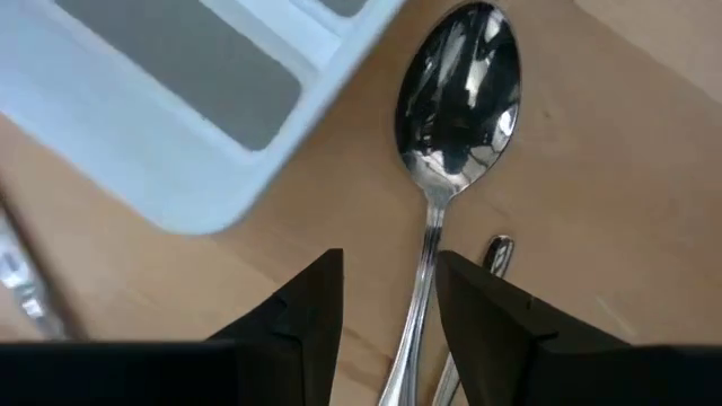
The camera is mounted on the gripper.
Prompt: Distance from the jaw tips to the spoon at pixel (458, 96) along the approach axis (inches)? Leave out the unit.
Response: 1.2

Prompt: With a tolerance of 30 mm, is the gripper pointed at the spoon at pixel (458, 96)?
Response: no

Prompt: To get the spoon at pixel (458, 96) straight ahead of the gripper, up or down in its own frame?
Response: up

